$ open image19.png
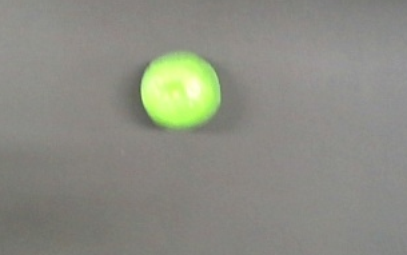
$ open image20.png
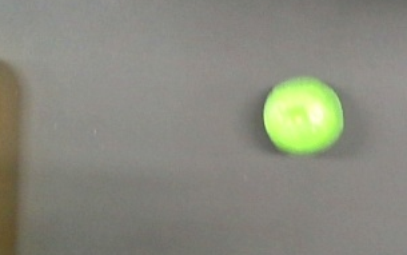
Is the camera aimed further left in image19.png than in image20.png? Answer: no
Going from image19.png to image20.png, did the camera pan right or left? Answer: left
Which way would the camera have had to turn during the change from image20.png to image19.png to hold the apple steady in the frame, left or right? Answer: left
